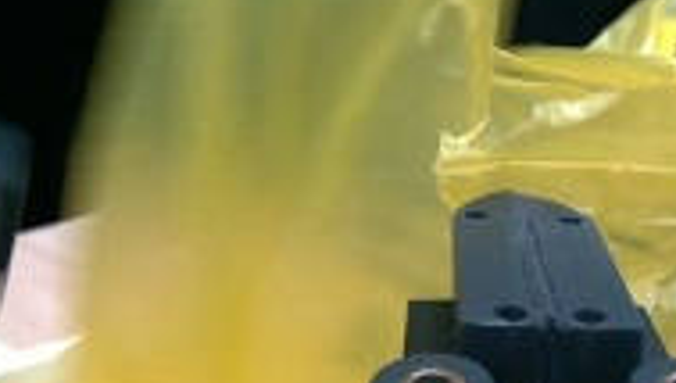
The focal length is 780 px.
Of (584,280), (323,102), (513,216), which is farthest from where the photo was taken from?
(323,102)

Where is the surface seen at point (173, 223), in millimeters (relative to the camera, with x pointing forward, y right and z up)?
(147, -29, -6)

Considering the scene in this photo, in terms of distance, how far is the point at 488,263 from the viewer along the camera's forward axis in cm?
9.5

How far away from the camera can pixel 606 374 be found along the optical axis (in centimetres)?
7.8

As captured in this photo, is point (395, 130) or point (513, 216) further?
point (395, 130)

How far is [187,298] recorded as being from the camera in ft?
0.503

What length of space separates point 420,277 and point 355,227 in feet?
0.053

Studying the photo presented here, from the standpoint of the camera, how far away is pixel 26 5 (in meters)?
1.335

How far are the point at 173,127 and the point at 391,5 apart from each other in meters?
0.045

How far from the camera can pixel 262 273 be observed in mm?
156

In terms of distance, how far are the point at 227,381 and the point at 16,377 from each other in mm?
61

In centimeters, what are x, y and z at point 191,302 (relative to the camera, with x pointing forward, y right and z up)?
(15.4, -2.7, -2.1)

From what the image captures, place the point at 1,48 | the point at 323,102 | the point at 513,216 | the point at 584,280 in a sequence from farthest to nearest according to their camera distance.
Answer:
the point at 1,48, the point at 323,102, the point at 513,216, the point at 584,280

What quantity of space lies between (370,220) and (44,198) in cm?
141.7

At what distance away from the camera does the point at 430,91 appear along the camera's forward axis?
150mm

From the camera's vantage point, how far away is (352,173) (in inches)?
6.02

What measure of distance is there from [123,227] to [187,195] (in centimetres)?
1.2

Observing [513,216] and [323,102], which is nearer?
[513,216]

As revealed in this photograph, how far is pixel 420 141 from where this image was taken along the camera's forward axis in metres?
0.152

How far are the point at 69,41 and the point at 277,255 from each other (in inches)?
53.26

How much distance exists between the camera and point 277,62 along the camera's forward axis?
0.145 m

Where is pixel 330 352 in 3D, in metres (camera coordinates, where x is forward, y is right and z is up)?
(0.161, -0.001, -0.033)

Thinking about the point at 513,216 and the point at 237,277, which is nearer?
the point at 513,216
